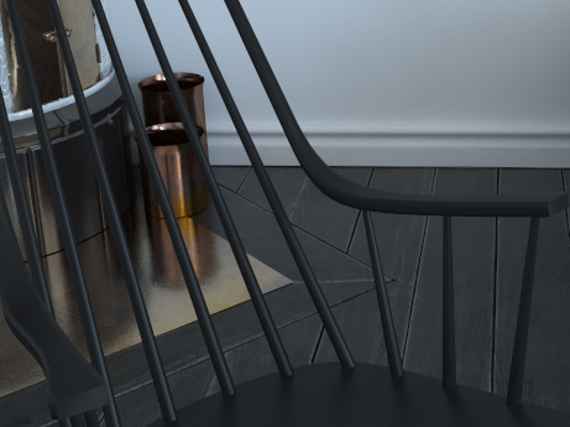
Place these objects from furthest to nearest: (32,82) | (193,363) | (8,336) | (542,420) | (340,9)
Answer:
1. (340,9)
2. (8,336)
3. (193,363)
4. (32,82)
5. (542,420)

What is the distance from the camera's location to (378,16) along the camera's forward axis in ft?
9.44

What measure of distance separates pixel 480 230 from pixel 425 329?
48 centimetres

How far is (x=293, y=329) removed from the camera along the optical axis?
2267 millimetres

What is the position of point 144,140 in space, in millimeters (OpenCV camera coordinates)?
(-185, -98, 1475)

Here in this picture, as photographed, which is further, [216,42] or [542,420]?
[216,42]

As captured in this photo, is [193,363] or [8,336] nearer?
[193,363]

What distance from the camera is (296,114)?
3038 millimetres

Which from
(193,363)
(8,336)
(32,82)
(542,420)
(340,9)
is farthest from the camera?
(340,9)

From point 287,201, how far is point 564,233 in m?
0.73

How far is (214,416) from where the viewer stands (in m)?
1.43

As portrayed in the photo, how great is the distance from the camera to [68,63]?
56.8 inches

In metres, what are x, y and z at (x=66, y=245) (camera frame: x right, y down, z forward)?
(-0.27, 0.04, 1.40)

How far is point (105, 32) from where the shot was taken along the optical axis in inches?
57.9

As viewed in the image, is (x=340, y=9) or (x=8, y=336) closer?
(x=8, y=336)

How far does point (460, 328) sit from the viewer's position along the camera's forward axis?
7.28 feet

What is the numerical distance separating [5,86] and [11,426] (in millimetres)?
809

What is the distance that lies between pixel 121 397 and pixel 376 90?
122 centimetres

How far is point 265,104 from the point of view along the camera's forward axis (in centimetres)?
304

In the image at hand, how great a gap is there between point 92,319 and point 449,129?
173 cm

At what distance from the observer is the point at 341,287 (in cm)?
241

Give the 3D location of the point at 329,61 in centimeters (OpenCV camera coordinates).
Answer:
(12, -41, 295)

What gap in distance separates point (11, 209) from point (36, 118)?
1225mm
